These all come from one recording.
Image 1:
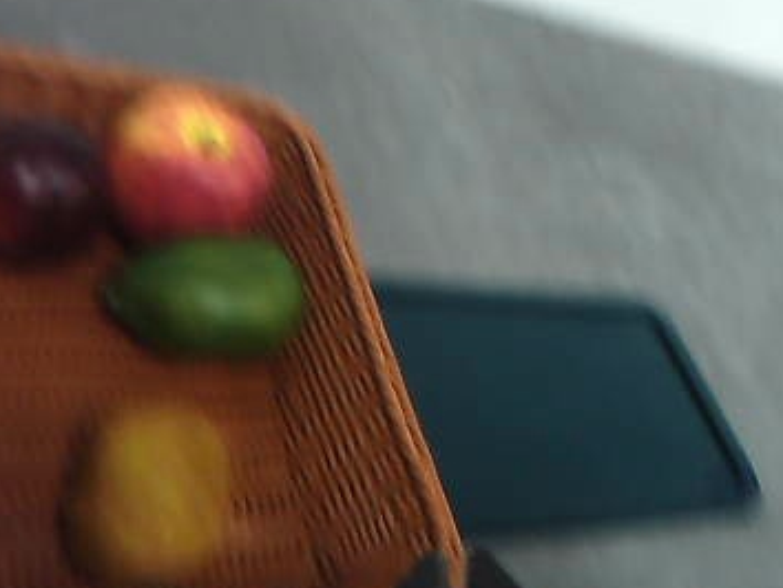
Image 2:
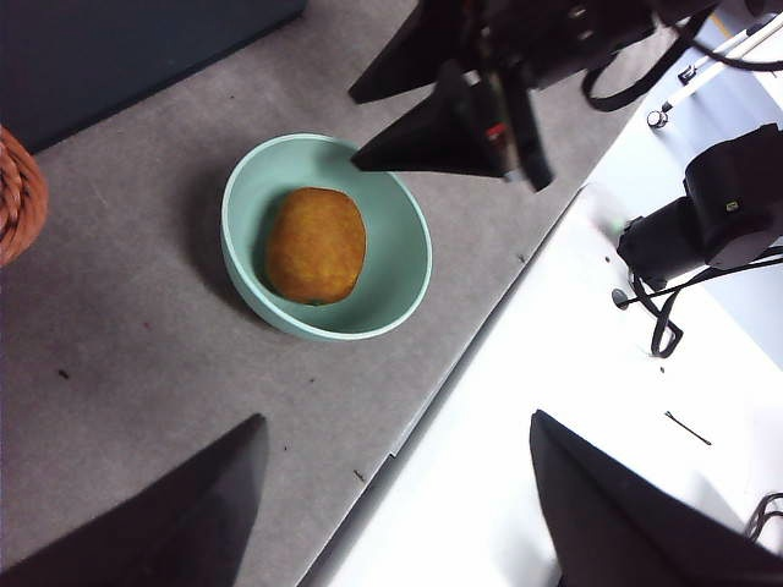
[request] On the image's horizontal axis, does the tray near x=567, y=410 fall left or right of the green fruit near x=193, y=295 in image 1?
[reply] right
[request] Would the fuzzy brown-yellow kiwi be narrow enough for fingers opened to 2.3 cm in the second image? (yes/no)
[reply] no
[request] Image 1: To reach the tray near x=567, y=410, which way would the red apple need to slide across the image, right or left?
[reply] right
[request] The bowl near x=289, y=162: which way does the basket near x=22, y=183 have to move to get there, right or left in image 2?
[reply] right
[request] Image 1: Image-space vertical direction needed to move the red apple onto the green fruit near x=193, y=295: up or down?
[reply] down
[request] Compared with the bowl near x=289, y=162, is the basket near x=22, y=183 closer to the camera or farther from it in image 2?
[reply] closer
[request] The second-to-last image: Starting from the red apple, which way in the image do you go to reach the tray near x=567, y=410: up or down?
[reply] down
